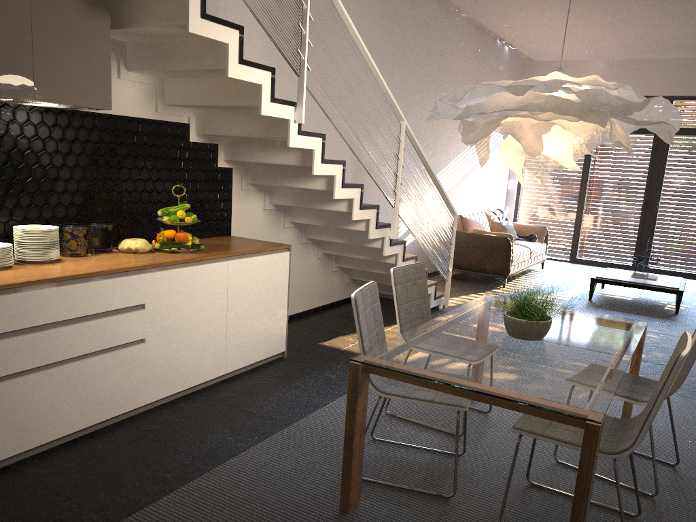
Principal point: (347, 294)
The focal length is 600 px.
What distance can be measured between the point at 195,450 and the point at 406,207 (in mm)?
3020

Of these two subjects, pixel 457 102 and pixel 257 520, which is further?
pixel 457 102

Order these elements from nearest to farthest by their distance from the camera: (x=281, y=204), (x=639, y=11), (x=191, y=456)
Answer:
(x=191, y=456) < (x=281, y=204) < (x=639, y=11)

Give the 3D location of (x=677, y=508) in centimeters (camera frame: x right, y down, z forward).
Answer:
(158, 103, 289)

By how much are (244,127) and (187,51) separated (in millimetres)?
701

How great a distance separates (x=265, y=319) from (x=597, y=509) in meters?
2.51

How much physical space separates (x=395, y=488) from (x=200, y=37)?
8.68ft

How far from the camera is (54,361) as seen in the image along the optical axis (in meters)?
2.96

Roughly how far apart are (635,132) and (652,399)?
8912 millimetres

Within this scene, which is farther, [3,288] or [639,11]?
[639,11]

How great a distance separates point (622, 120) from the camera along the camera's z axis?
98.7 inches

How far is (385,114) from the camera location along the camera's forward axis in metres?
4.74

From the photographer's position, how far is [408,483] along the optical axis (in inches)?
116

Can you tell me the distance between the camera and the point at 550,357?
108 inches

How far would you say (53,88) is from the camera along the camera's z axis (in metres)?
3.00

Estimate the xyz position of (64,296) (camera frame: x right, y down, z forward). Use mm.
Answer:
(-1391, 9, 2957)

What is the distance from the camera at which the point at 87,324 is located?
310 centimetres

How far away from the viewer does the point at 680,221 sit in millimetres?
10023

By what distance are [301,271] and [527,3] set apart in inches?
162

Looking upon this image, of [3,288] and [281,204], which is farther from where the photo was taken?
[281,204]

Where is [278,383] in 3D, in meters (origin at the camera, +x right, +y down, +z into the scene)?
(-0.48, 0.62, 4.15)

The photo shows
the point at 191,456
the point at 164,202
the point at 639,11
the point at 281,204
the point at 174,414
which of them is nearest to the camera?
the point at 191,456

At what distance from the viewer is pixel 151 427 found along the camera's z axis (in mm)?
3366
